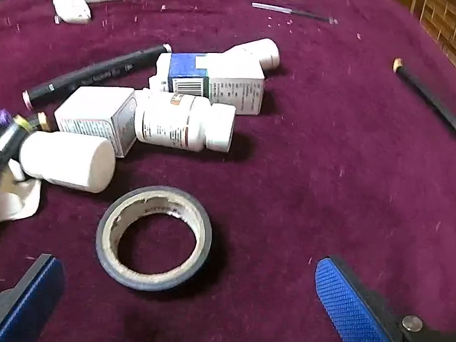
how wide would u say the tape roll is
I'd estimate 5.8 centimeters.
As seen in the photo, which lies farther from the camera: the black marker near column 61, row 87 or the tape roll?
Farther: the black marker
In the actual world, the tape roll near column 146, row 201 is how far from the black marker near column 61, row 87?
Estimated: 15.6 centimeters.
